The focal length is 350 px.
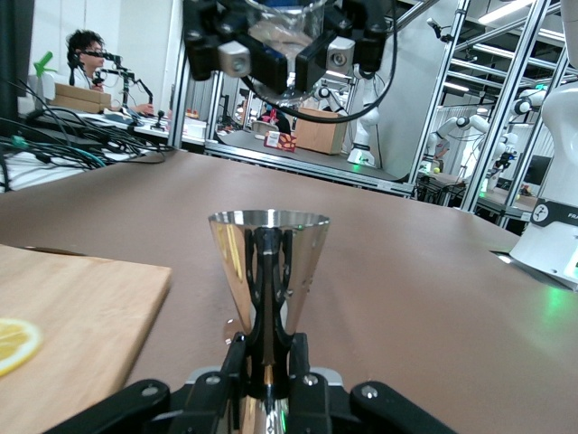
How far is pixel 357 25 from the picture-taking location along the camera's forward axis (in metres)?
0.310

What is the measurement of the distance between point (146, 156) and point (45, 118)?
0.907 ft

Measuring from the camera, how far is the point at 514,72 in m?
1.265

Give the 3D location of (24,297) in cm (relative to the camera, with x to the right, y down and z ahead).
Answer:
(-20.3, 5.8, 26.3)

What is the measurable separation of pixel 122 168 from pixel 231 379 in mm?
837

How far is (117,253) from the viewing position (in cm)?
40.7

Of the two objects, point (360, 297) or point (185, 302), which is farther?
point (360, 297)

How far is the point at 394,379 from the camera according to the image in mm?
297

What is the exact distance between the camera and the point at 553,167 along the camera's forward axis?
0.750m

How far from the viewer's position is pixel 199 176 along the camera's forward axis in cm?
94.4

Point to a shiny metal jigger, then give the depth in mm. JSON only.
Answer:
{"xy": [268, 268], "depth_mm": 116}

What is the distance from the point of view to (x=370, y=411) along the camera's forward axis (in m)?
0.100

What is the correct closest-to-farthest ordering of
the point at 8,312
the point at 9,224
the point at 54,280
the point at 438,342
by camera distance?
the point at 8,312 → the point at 54,280 → the point at 438,342 → the point at 9,224

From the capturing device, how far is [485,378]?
326 mm

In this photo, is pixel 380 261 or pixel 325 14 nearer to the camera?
pixel 325 14

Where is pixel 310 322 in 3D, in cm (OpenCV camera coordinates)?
(1.9, 10.3, 35.7)

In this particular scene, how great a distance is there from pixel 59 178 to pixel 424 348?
675 mm

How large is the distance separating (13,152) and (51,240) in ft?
1.372
